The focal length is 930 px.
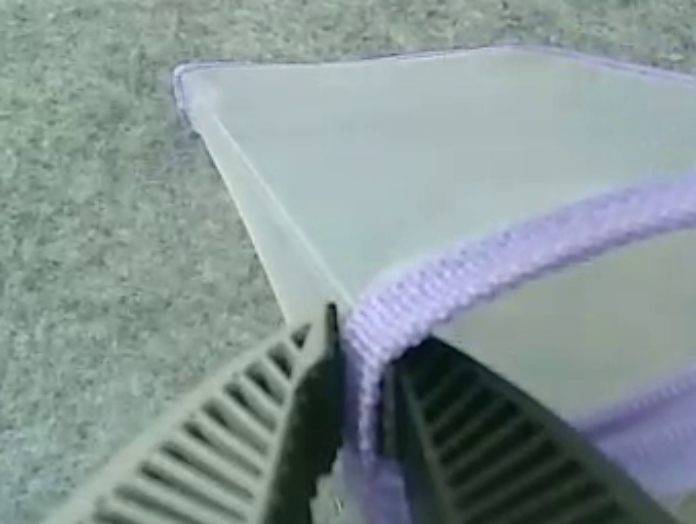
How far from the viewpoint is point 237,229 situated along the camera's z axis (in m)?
0.261

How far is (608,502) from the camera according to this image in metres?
0.092

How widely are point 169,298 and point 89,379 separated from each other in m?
0.028

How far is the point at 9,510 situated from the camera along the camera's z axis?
9.18 inches

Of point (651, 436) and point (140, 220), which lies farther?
point (140, 220)

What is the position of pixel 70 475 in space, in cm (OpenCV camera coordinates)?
(-6.7, 5.1, 23.8)

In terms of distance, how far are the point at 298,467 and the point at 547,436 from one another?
28 millimetres

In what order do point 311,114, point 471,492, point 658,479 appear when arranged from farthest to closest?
1. point 311,114
2. point 658,479
3. point 471,492

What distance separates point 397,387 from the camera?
12.1 centimetres

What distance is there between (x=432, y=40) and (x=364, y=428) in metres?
0.183

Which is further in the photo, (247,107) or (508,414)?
(247,107)

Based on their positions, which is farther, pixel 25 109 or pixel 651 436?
pixel 25 109

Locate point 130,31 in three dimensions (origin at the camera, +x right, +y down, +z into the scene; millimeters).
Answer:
(-63, -66, 269)

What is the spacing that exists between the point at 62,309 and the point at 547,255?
161 mm

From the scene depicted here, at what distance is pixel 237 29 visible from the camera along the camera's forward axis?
27.4 centimetres

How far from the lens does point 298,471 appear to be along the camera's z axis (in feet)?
0.356

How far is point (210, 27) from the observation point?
0.896ft

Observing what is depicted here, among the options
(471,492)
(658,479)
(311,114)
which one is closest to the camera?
(471,492)

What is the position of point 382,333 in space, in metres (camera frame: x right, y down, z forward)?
(0.005, 0.009, 0.122)

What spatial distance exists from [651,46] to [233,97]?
139mm

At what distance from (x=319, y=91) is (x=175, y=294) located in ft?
0.226

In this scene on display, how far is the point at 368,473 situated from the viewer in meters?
0.131

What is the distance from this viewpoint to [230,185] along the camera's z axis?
0.257 meters
